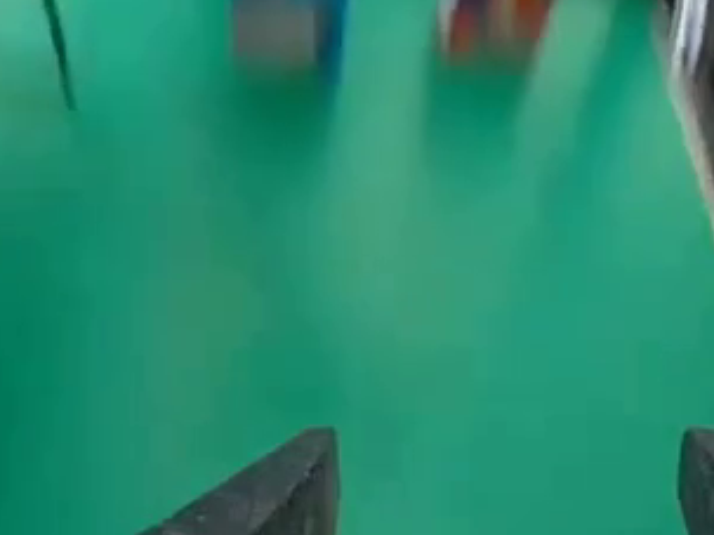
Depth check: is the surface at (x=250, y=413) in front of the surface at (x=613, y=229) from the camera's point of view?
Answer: yes
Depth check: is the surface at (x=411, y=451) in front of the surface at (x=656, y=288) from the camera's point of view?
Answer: yes
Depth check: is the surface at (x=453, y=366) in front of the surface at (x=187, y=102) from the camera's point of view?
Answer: yes
